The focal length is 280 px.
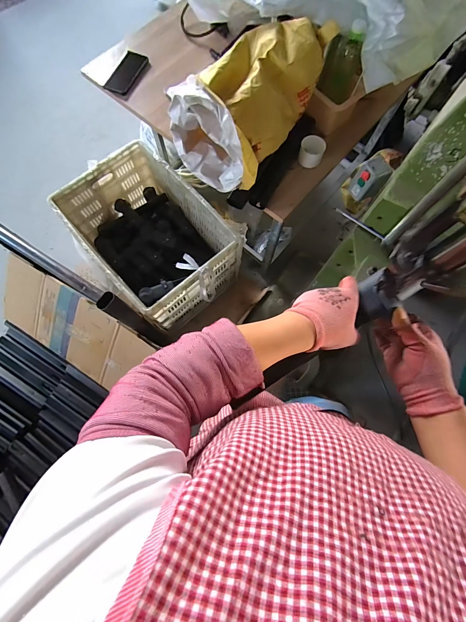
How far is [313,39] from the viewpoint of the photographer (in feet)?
1.987

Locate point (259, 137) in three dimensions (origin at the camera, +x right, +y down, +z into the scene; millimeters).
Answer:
(60, -391, 633)

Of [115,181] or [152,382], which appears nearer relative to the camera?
[152,382]

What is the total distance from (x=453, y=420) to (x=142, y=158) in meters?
1.432

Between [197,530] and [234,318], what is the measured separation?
1307 millimetres

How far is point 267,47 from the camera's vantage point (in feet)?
2.054

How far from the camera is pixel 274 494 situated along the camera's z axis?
183 millimetres

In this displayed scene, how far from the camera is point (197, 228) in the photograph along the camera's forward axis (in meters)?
1.394

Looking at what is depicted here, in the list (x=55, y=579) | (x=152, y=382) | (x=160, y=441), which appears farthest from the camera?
(x=152, y=382)

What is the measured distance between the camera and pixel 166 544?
137 millimetres

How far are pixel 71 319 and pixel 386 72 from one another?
113.1 cm

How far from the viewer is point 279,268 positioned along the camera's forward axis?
57.36 inches

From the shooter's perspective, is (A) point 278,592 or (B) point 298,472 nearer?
(A) point 278,592

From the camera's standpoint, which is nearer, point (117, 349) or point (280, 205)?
point (280, 205)

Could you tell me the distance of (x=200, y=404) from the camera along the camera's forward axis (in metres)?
0.287

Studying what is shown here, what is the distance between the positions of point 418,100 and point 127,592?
0.807m

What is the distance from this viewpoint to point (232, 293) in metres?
1.438

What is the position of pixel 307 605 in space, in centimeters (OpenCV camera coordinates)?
(3.6, 14.1, 13.4)

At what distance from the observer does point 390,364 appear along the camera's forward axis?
0.426 m

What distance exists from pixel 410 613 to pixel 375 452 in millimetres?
108

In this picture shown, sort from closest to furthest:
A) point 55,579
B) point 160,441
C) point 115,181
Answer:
point 55,579, point 160,441, point 115,181

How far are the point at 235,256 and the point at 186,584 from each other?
1152mm

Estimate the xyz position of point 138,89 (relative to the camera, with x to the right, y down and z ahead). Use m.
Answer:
(-0.288, -0.677, 0.859)
